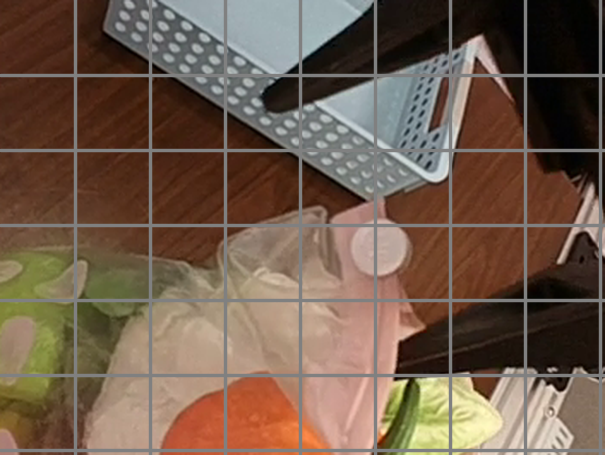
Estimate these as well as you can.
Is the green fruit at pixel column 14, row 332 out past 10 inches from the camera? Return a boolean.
false
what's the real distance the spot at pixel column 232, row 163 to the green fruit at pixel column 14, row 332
Going straight from the spot at pixel column 232, row 163 to the green fruit at pixel column 14, row 332 covers 9.9 inches.
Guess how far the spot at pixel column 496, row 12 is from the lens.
The range from the camera to the spot at pixel column 496, row 12 is 5.8 inches.
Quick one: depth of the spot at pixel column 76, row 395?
The camera sees the spot at pixel column 76, row 395 at a depth of 8.0 inches.
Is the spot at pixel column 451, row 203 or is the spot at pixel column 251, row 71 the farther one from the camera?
Looking at the spot at pixel column 451, row 203 and the spot at pixel column 251, row 71, the one further back is the spot at pixel column 451, row 203.
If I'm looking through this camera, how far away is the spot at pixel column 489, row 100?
The spot at pixel column 489, row 100 has a depth from the camera of 24.6 inches.
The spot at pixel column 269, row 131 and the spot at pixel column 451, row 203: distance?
The Euclidean distance from the spot at pixel column 269, row 131 to the spot at pixel column 451, row 203 measures 8.0 inches.
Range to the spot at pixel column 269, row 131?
The spot at pixel column 269, row 131 lies at roughly 17.6 inches from the camera.
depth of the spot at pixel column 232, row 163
From the lens, the spot at pixel column 232, row 163 is about 17.4 inches away.
